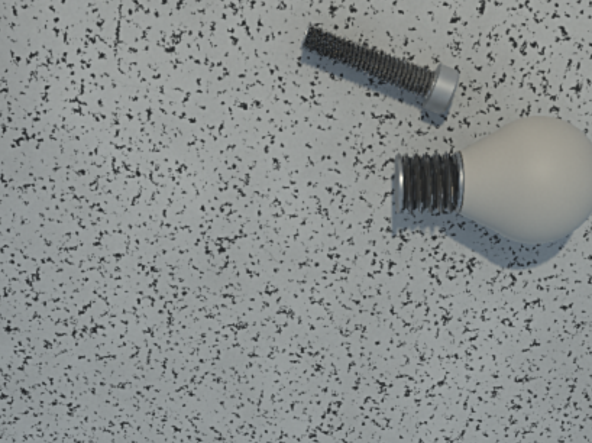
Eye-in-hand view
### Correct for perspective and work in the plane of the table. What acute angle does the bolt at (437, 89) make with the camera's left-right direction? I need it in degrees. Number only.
19

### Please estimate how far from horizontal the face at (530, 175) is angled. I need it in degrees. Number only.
26

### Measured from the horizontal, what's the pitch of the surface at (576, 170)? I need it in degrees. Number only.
30

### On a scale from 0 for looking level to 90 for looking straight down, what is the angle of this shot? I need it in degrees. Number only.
73

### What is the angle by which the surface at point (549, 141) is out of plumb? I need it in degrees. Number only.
41

